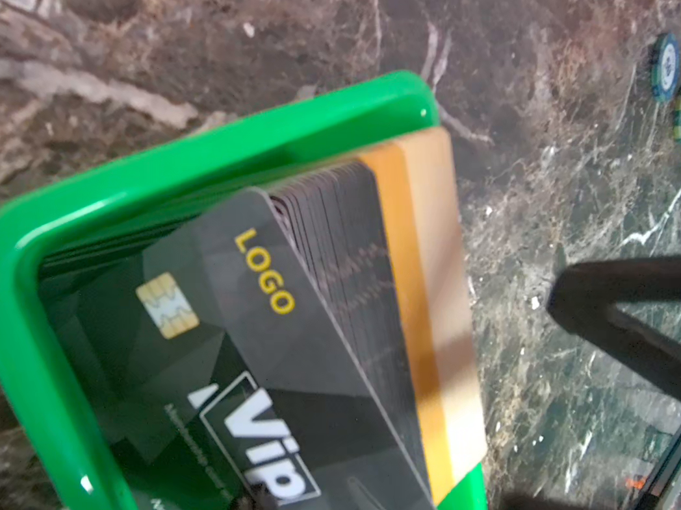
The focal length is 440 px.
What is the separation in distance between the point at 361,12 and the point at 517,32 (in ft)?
0.315

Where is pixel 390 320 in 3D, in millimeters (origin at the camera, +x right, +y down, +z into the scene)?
(9, 13, 93)

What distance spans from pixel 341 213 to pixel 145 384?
1.92 inches

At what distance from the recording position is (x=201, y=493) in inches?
3.37

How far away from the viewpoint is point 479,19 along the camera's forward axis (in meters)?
0.187

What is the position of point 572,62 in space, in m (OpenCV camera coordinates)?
(0.110, -0.088, 0.247)

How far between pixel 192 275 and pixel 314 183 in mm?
26

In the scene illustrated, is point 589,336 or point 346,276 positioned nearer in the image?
point 346,276

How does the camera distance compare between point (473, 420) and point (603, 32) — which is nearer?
point (473, 420)

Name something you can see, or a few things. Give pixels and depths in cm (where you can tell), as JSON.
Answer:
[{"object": "green tray", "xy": [17, 326]}, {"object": "black VIP card", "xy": [321, 392], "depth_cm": 8.0}]

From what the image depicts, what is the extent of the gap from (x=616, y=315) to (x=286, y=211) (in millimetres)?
108

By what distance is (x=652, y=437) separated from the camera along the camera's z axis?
435mm

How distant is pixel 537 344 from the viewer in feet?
0.836

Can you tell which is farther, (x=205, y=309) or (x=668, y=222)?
(x=668, y=222)

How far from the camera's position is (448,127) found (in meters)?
0.180

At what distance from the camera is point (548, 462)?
283 mm

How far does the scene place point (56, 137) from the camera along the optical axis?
82mm

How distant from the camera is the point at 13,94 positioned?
76 mm
